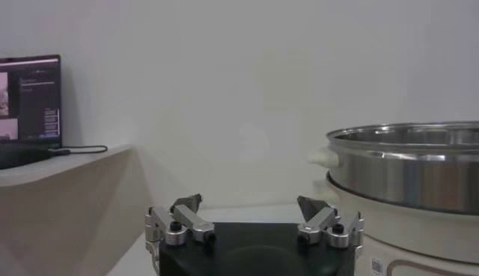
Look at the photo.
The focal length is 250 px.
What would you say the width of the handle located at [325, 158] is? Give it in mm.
Probably around 42 millimeters.
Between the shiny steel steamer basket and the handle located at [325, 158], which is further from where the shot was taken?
That would be the handle.
